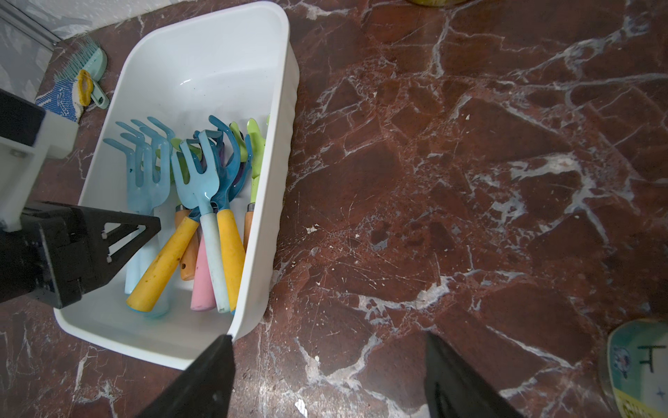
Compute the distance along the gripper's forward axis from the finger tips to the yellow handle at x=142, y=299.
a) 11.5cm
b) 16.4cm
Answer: a) 11.5cm
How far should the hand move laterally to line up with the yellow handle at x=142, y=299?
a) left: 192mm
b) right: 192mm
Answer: a) left: 192mm
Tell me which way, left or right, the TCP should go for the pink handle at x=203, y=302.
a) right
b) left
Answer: b) left
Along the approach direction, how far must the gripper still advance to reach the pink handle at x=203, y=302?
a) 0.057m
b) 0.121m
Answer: b) 0.121m
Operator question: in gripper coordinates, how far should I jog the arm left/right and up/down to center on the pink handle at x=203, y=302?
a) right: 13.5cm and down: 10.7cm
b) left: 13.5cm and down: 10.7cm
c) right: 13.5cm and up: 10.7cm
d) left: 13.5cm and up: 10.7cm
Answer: b) left: 13.5cm and down: 10.7cm
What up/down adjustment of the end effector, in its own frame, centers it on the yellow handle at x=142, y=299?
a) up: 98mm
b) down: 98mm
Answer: b) down: 98mm
